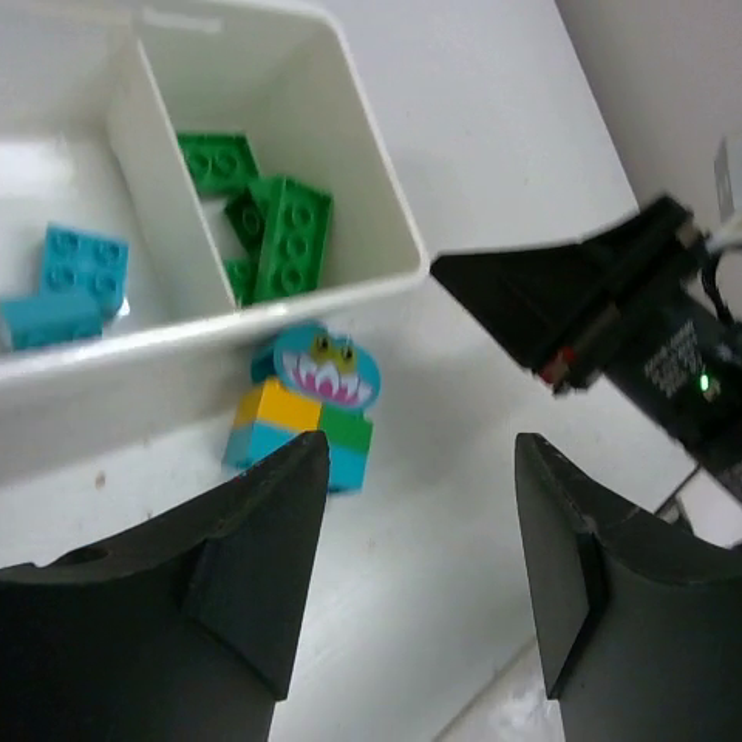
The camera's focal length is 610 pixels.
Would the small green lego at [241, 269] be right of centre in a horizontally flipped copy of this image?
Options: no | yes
yes

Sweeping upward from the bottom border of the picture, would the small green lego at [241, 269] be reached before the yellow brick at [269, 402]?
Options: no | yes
no

